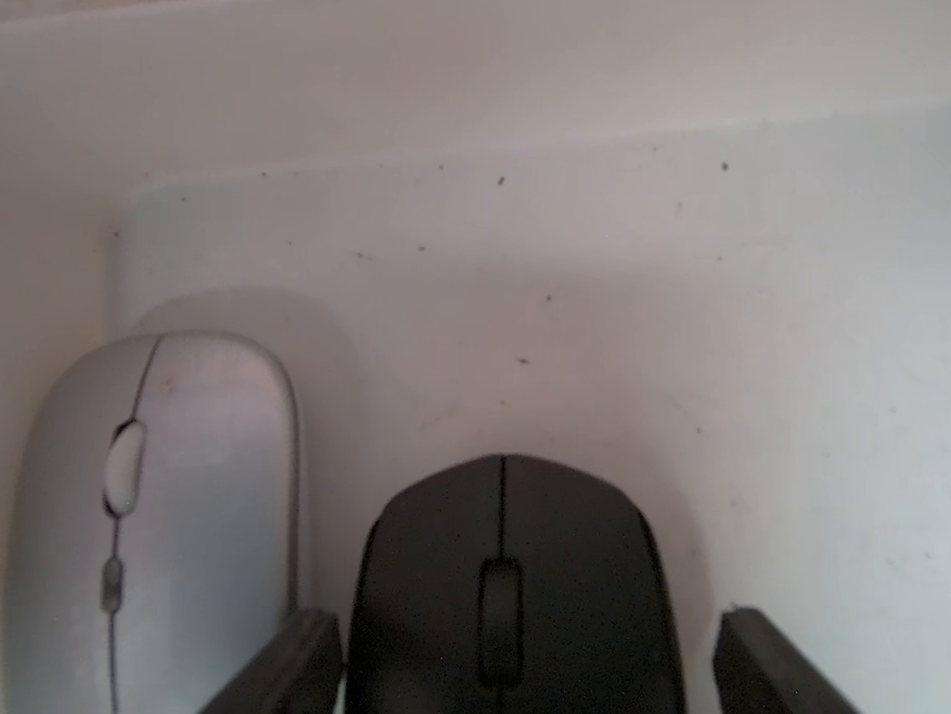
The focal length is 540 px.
Along its own axes, the gripper should go toward the silver mouse at pixel x=157, y=491 by 6.3 cm to the left and 2.3 cm up.
Looking down the gripper's axis, the fingertips are behind the silver mouse at pixel x=157, y=491 by 1.1 cm.
Relative to the camera, the black mouse at pixel x=516, y=689 sits at a depth of 8.3 cm.
